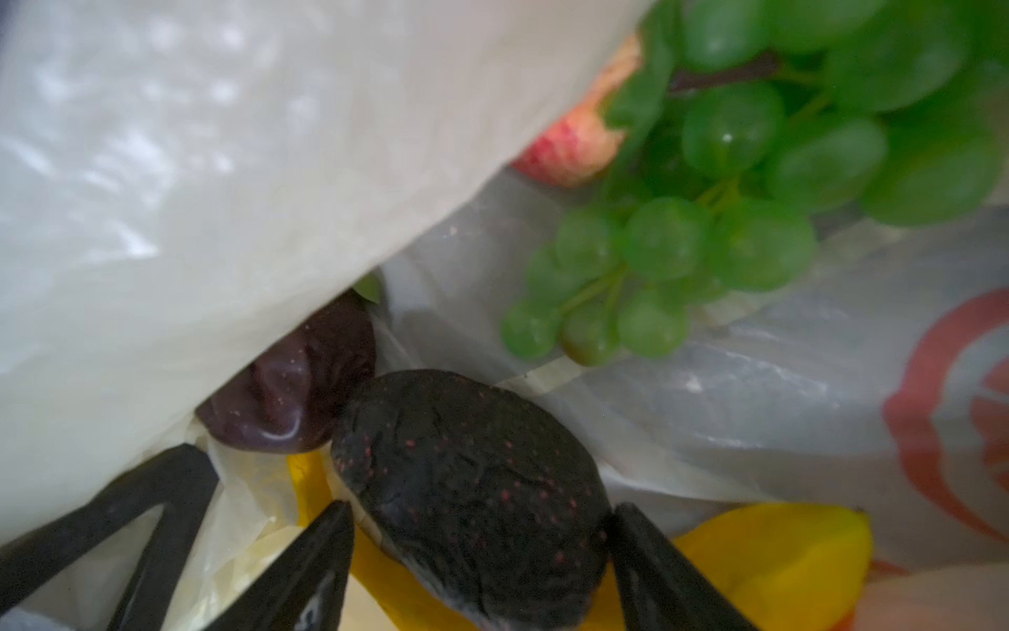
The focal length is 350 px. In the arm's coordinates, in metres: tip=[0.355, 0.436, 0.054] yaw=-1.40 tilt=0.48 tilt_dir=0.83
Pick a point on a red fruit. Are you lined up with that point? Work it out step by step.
Red fruit: at (573, 152)
Spot straight below the gripper: (479, 518)
Gap right in the picture ≈ 0.023 m
Gap up in the picture ≈ 0.085 m
Picture right, in the arm's axes = (cos(yaw), sin(yaw)) = (cos(-1.40), sin(-1.40)) = (0.170, -0.985)
Picture up, in the arm's axes = (-sin(yaw), cos(yaw)) = (0.985, 0.170)
Move = gap right · picture right + gap up · picture up = 0.023 · (0.170, -0.985) + 0.085 · (0.985, 0.170) = (0.088, -0.008) m
Target = tip + move = (0.355, 0.436) + (0.088, -0.008) = (0.443, 0.428) m
Length of the move = √(0.088² + (-0.008)²) = 0.088 m
Lined up (within 0.02 m)? 0.088 ≥ 0.02, so no
